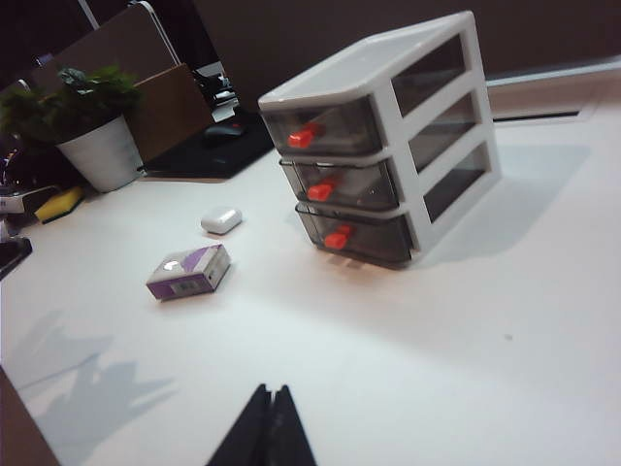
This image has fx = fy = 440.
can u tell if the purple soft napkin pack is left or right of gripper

left

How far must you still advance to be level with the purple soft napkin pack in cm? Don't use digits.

thirty centimetres

